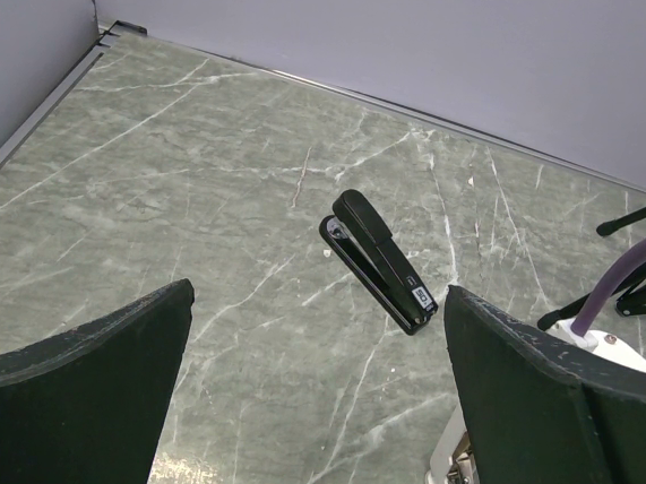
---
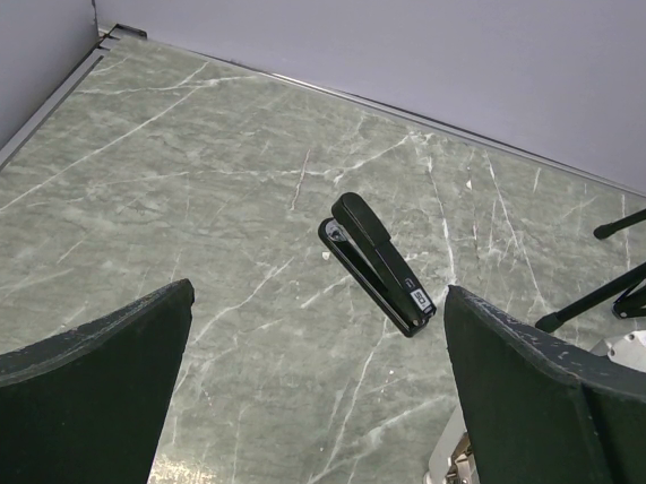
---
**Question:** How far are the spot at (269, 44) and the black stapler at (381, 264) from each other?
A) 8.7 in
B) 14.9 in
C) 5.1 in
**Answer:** B) 14.9 in

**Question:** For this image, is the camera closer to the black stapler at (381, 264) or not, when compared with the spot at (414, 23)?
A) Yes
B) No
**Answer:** A) Yes

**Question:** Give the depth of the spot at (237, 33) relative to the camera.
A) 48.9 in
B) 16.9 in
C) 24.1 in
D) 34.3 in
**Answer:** C) 24.1 in

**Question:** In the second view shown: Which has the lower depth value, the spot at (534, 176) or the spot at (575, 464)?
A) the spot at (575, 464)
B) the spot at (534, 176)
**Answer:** A) the spot at (575, 464)

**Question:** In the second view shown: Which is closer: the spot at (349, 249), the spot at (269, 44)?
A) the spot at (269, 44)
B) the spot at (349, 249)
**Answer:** B) the spot at (349, 249)

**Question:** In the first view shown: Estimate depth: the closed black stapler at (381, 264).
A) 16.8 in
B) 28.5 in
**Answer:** A) 16.8 in

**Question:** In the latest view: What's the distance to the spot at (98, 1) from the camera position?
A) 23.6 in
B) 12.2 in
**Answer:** A) 23.6 in

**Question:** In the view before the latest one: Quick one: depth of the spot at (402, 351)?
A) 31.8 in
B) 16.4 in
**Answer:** B) 16.4 in

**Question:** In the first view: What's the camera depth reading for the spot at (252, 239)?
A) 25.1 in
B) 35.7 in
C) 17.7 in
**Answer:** C) 17.7 in

